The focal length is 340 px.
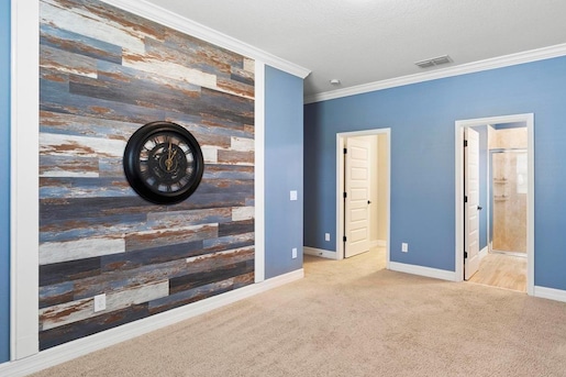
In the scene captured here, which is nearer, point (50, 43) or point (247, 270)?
point (50, 43)

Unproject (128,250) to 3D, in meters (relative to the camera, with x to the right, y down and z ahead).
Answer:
(-1.29, 0.51, 2.93)

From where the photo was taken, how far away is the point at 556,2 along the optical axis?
274cm

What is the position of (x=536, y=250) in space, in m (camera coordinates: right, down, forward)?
(2.90, 0.70, 3.77)

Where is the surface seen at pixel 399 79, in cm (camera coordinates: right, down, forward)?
(168, -156, 485)

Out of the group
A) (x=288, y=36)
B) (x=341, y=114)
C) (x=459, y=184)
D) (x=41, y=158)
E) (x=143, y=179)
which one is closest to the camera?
(x=41, y=158)

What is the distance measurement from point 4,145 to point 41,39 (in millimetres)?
786

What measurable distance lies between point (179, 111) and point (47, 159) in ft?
3.79

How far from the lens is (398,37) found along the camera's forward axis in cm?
351

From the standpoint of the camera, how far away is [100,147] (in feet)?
9.07

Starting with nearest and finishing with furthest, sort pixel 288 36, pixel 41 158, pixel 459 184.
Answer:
pixel 41 158 → pixel 288 36 → pixel 459 184

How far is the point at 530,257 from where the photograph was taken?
150 inches

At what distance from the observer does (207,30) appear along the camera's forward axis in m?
3.41

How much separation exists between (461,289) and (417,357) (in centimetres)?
195

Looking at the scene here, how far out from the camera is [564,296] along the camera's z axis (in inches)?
142

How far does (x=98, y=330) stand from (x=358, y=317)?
2.25 m

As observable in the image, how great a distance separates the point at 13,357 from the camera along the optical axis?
7.75 ft

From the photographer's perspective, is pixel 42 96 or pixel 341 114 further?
pixel 341 114

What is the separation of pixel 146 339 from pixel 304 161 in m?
3.97

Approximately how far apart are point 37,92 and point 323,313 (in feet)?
9.76

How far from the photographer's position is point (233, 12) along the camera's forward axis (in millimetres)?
3077

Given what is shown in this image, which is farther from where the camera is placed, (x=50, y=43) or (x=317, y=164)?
(x=317, y=164)

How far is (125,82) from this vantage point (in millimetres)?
2920
